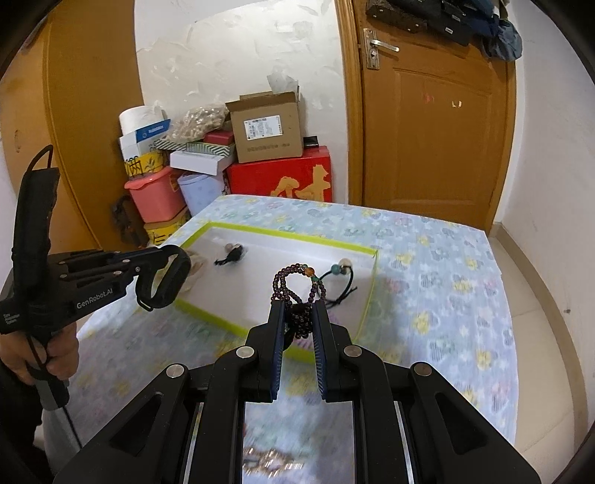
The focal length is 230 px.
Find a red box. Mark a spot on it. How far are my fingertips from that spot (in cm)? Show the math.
Where the fingertips would meet: at (298, 312), depth ≈ 12.9 cm
Red box: at (304, 177), depth ≈ 83.3 cm
Ahead = object depth − fingertip depth = 83.3 − 12.9 = 70.4 cm
Right of the fingertips ≈ 3.1 cm
Down from the fingertips ≈ -30.8 cm
Total distance = √(ahead² + right² + down²) = √(70.4² + 3.1² + (-30.8)²) = 76.9 cm
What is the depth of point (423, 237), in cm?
32.9
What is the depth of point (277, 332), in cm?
9.0
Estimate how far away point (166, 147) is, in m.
0.71
